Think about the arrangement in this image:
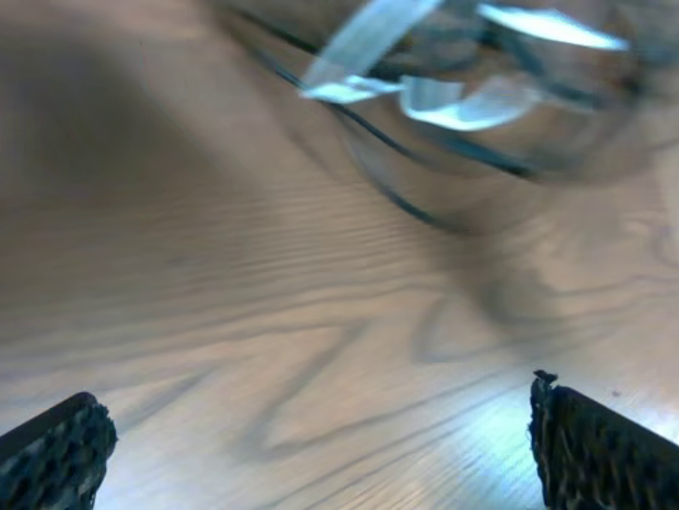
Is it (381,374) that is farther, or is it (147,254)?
(381,374)

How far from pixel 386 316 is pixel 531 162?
261mm

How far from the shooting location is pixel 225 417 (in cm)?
23.5

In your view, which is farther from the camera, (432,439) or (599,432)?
(432,439)

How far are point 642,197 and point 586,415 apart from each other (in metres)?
0.674

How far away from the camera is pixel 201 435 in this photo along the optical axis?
22.6 cm

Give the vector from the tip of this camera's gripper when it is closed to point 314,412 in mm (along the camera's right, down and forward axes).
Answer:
(-11, 58, 172)

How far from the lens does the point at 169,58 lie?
0.250 m

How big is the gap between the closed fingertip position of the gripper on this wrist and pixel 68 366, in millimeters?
154

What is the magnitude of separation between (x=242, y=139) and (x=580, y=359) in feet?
1.283

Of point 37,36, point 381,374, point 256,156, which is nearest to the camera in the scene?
point 37,36

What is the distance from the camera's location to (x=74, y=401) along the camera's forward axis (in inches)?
3.23

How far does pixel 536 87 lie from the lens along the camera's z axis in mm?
505

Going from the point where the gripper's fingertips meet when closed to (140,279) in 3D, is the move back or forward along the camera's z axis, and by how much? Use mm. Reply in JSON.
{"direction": "forward", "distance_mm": 126}

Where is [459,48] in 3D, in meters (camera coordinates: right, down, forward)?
(0.108, -0.187, 0.420)

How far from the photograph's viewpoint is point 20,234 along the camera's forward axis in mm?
194

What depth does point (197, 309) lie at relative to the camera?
0.236 meters

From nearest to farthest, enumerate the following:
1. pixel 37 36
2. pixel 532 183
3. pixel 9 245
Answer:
pixel 9 245
pixel 37 36
pixel 532 183

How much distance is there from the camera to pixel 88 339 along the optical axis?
0.667 ft

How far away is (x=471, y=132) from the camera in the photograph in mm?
414

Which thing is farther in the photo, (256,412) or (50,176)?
(256,412)

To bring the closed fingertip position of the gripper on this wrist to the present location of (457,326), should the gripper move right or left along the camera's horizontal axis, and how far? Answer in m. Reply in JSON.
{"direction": "right", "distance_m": 0.094}

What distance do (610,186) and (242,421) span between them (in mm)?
541

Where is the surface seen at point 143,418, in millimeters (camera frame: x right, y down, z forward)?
(-92, 77, 211)

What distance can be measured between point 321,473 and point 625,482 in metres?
0.220

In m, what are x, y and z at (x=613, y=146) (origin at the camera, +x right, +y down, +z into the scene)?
(0.356, -0.141, 0.606)

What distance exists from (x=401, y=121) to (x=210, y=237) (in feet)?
0.614
